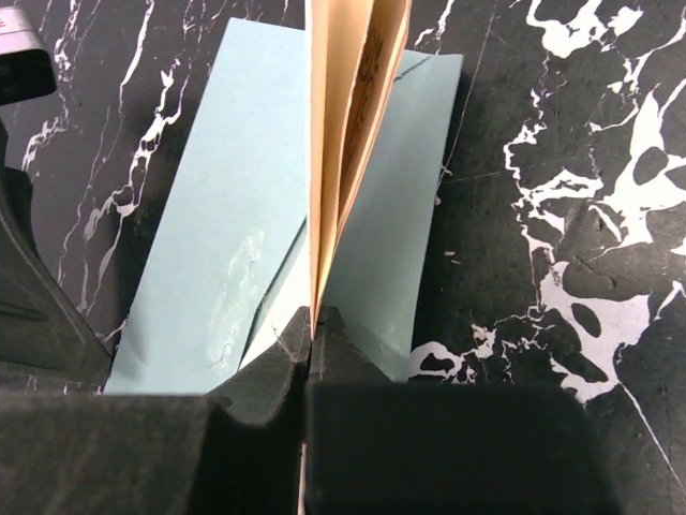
> closer to camera: point (x=224, y=293) or point (x=331, y=173)?
Point (x=331, y=173)
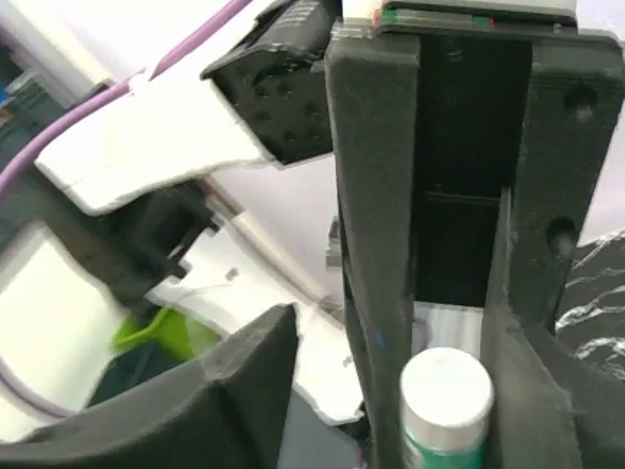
> closer to camera: point (x=162, y=161) or point (x=598, y=219)?
Point (x=162, y=161)
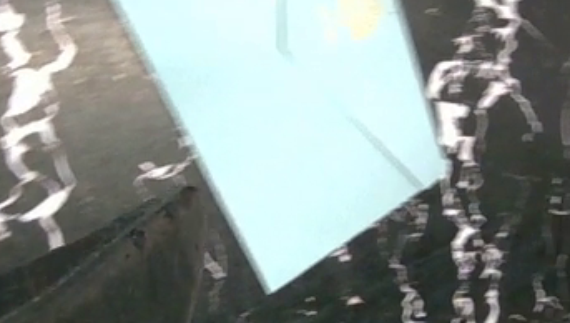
> closer to camera: point (x=260, y=99) or point (x=441, y=298)?
Point (x=260, y=99)
